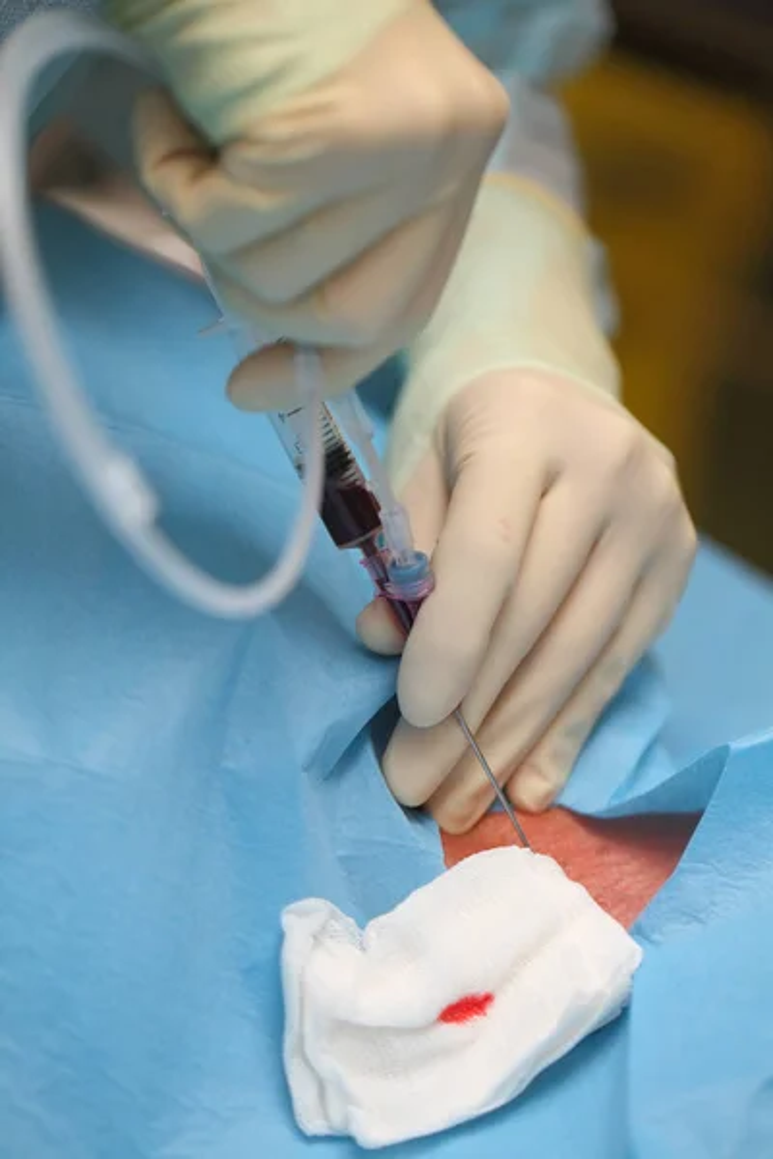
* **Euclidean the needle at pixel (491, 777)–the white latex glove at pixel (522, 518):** 75 millimeters.
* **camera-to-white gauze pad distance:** 517 millimeters.
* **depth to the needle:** 587 millimeters.
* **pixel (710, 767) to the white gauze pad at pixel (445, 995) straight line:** 106 millimeters.
